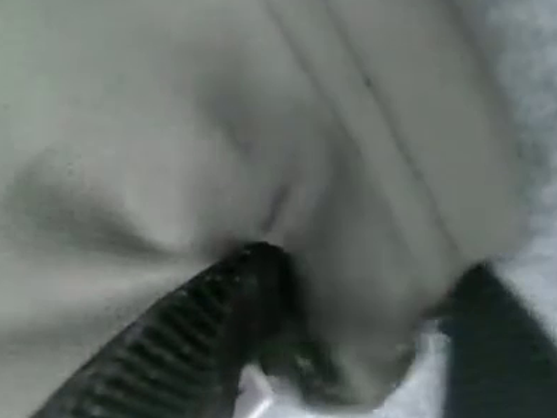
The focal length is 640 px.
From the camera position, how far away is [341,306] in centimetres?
12.1

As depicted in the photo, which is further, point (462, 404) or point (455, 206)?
point (455, 206)

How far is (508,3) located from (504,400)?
0.188ft

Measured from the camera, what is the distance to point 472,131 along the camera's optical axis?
0.103 metres

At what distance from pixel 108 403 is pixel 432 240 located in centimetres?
5.8

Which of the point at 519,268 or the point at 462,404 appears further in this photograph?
the point at 519,268

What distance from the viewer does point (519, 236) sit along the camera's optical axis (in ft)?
0.357

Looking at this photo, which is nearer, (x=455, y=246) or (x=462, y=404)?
(x=462, y=404)

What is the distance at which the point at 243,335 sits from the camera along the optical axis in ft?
0.373

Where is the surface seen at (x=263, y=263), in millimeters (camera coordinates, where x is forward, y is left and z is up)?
(123, 3, -10)

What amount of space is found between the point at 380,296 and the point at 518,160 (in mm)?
35

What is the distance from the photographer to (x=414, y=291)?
0.378 feet

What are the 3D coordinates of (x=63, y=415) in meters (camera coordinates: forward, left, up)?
(0.088, 0.028, -0.027)

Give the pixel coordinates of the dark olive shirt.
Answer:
[160, 86]

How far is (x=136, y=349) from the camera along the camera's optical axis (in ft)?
0.330

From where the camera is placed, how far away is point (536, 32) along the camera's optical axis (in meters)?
0.094

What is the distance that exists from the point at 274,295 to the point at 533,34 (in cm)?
6.6

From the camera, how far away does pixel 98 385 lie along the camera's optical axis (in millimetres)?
94
